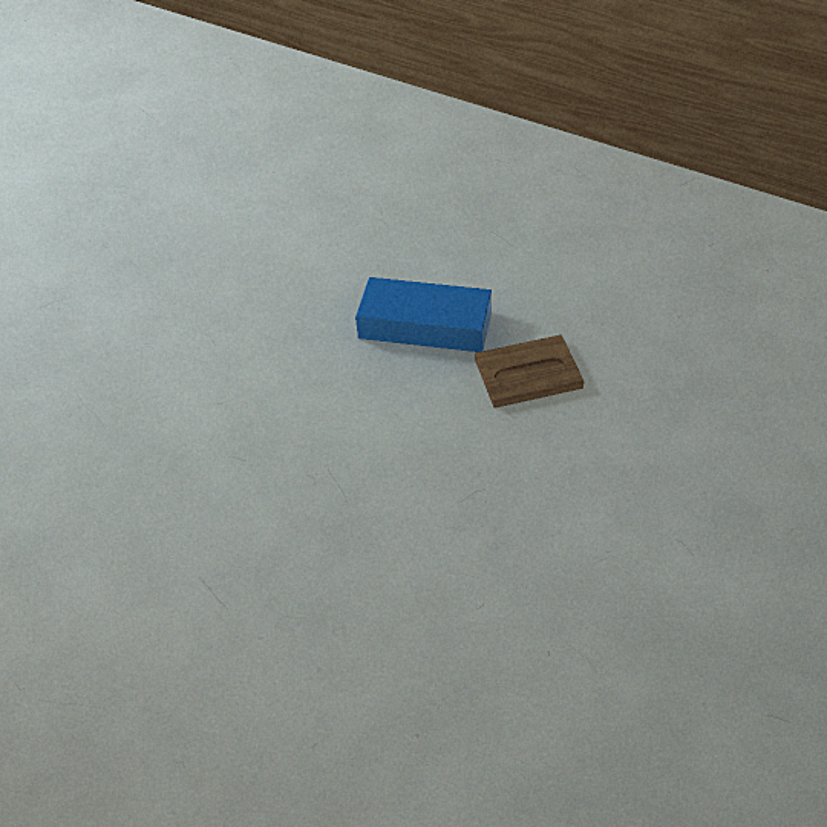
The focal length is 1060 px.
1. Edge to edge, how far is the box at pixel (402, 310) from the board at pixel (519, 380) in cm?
0.5 cm.
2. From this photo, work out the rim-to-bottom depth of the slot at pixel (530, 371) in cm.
0.4 cm.
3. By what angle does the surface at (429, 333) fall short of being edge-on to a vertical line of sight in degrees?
1 degree.
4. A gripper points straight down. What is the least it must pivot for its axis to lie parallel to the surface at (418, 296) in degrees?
90 degrees.
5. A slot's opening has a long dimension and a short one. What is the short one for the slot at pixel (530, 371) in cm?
1.7 cm.
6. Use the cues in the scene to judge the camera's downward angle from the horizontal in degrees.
49 degrees.
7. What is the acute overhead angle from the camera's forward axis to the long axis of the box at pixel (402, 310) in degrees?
75 degrees.
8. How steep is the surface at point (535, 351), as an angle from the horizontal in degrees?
0 degrees.
